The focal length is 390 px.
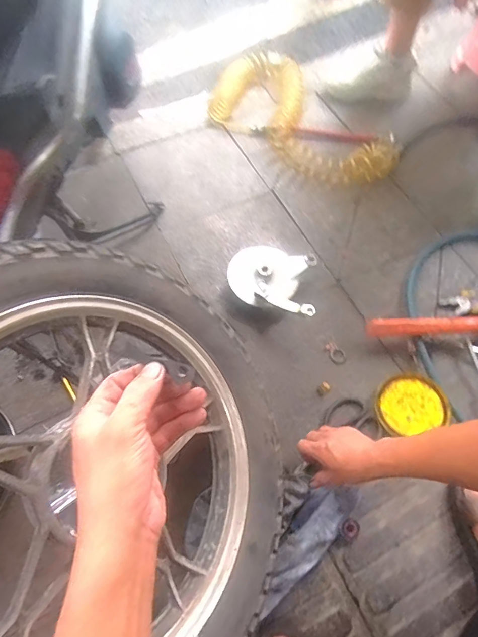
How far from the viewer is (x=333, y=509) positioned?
24.92 inches

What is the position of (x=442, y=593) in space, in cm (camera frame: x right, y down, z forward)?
(31.0, 42.1, 59.6)

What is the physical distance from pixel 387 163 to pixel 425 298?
0.329 metres

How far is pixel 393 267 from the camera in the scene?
2.913 feet

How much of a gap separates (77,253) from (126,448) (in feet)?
0.974

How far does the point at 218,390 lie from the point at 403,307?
0.464 metres

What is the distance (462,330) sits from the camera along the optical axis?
0.774m

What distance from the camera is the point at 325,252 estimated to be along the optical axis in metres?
0.888

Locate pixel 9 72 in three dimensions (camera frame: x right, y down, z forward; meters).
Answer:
(-0.291, -0.312, 0.495)

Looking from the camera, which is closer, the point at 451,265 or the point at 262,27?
the point at 451,265

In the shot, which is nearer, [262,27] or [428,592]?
[428,592]

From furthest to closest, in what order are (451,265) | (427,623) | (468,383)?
(451,265)
(468,383)
(427,623)

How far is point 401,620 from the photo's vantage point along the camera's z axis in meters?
0.579

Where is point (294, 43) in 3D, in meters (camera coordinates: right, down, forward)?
(0.166, -0.832, 1.178)

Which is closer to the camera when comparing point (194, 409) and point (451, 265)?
point (194, 409)

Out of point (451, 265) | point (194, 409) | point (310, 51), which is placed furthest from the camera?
point (310, 51)

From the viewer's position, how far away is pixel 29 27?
19.75 inches

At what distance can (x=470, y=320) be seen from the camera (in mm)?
774

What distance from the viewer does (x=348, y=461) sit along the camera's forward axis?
1.829ft

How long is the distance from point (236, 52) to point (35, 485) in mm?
1294

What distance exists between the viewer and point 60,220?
803 millimetres

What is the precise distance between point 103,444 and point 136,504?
0.145ft

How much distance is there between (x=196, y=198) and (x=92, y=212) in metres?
0.256
